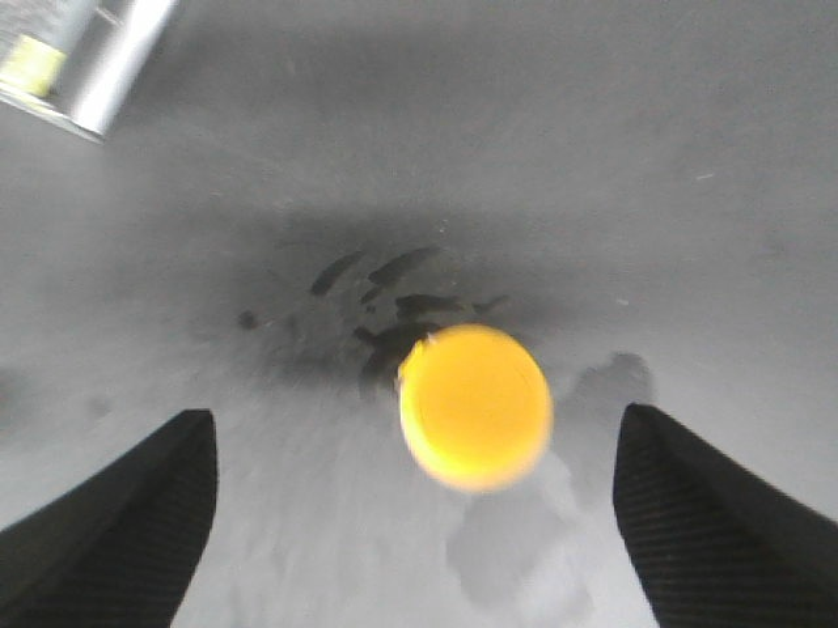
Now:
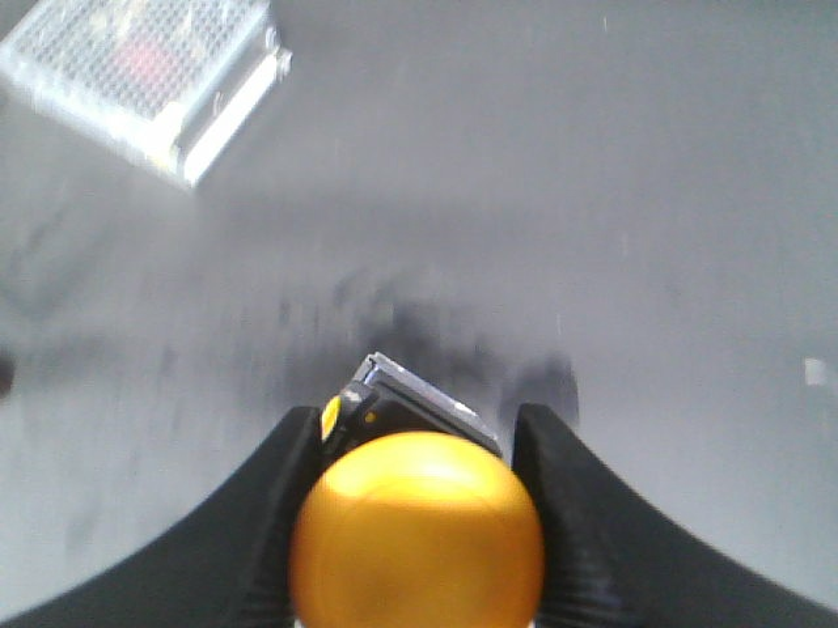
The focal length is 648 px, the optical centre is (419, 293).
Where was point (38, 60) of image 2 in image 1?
out of view
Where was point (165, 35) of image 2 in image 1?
out of view
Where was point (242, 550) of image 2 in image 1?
on the gripper
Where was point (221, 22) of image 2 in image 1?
out of view
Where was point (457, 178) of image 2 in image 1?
[473, 100]
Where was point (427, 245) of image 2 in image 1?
[439, 209]
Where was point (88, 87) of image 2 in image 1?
out of view
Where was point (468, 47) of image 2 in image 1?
out of view
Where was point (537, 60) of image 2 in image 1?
out of view
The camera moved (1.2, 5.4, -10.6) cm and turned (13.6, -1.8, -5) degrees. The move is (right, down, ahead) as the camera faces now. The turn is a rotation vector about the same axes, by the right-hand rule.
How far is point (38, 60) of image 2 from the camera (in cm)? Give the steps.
Same point in image 1: out of view, so can't triangulate
Depth ≈ 34.4 cm
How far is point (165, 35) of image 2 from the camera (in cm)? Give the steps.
Same point in image 1: out of view, so can't triangulate
Depth ≈ 35.1 cm
